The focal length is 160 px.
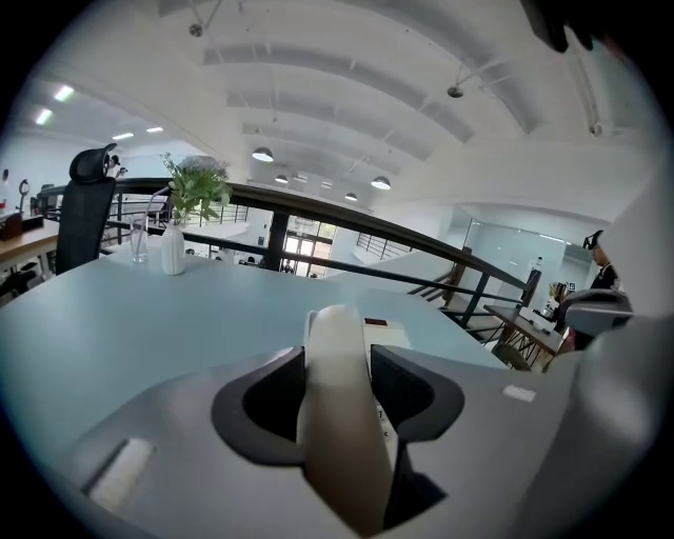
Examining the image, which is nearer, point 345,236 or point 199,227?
point 199,227

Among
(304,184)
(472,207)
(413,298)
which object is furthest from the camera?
(304,184)

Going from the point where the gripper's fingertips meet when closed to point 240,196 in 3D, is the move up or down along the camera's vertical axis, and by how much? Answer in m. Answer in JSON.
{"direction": "up", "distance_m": 0.302}

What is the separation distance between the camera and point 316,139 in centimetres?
396.9

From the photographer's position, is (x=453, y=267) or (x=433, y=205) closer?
(x=453, y=267)

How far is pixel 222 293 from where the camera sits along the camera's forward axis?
12.08 inches

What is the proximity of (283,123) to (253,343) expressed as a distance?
5.375 metres

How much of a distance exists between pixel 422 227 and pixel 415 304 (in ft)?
13.445

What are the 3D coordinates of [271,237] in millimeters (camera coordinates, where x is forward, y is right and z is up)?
(580, -250, 114)

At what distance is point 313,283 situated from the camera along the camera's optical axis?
51.3 cm

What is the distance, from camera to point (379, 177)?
365.1 centimetres

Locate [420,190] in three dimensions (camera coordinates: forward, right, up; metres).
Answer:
(4.077, 2.477, 2.264)

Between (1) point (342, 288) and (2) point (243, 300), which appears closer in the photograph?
(2) point (243, 300)

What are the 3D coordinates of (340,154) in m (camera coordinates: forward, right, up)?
(4.470, 0.140, 3.628)

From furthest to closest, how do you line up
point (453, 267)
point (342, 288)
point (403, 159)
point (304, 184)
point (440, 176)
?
point (304, 184)
point (403, 159)
point (440, 176)
point (453, 267)
point (342, 288)

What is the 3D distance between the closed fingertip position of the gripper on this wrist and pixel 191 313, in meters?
0.282

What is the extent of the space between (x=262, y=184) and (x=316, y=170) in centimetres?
238.8

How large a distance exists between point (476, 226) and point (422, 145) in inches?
107.51

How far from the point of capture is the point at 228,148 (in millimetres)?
3523

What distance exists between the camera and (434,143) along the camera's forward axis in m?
2.885

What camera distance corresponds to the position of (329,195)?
6.324m

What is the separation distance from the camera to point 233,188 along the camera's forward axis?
46.5 cm

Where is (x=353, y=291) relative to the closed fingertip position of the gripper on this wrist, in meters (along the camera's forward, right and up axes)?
(0.432, 0.051, -0.030)

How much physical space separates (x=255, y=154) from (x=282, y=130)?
1621 millimetres

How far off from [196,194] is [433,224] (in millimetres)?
4456

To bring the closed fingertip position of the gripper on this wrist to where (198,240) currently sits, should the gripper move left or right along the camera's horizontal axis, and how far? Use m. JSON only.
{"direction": "left", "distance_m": 0.565}

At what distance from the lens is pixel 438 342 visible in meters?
0.332
